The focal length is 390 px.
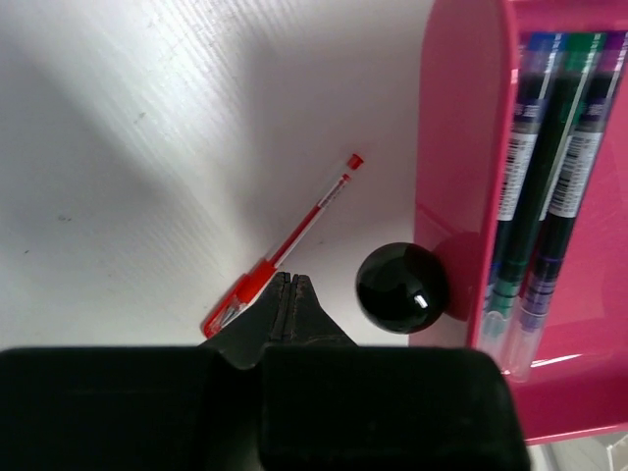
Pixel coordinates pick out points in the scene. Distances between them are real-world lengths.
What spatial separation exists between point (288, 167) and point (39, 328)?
16.5 cm

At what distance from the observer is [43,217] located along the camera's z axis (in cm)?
18.7

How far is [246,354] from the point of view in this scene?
0.241 feet

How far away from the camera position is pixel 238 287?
242 millimetres

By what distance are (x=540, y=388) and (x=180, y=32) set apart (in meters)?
0.233

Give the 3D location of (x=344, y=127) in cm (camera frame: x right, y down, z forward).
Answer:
(2.2, -6.5, 22.3)

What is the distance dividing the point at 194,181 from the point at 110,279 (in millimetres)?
73

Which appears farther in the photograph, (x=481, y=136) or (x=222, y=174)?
(x=222, y=174)

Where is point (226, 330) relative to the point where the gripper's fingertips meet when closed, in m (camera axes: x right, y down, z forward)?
(-0.014, 0.005, -0.059)

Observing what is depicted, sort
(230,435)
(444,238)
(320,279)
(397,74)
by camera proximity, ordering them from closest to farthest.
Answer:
(230,435), (444,238), (397,74), (320,279)

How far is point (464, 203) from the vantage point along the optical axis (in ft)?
0.359

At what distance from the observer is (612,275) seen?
15.8cm

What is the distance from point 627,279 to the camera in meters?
0.159

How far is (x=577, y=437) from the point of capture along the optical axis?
16.5 cm

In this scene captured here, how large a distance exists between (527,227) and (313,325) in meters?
0.092

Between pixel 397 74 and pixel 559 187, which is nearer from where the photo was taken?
pixel 559 187

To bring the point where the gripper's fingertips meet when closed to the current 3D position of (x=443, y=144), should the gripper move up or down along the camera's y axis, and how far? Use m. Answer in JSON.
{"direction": "up", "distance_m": 0.046}

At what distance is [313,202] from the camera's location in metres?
0.237

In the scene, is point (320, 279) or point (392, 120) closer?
point (392, 120)

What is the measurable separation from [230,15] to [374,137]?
0.340ft

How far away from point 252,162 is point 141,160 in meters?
0.057

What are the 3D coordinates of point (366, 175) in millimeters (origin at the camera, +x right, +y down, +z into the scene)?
(38, -40, 242)

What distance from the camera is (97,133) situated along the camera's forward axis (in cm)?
18.1

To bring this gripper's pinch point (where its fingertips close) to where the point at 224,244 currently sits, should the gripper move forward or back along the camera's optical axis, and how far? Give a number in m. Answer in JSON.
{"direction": "forward", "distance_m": 0.079}

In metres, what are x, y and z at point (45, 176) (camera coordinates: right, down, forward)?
(-0.123, -0.030, 0.180)

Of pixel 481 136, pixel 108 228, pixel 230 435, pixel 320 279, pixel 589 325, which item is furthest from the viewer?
pixel 320 279

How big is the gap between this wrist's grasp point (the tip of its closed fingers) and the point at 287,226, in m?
0.092
